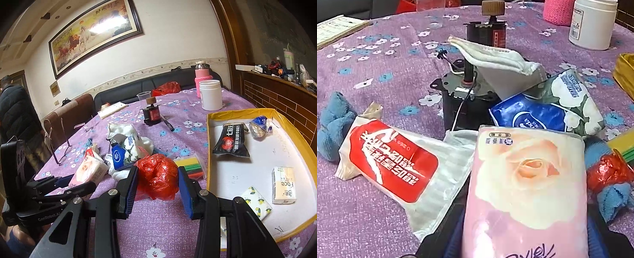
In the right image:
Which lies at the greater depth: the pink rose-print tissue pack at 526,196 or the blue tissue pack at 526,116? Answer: Probably the blue tissue pack.
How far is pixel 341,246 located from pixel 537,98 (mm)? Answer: Roughly 181 millimeters in a straight line.
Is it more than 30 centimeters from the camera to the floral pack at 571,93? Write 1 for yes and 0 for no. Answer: 0
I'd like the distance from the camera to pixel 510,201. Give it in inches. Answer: About 4.1 inches from the camera.
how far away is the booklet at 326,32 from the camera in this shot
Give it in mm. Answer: Roughly 556 millimeters.
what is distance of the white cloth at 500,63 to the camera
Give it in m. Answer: 0.181 meters from the camera.
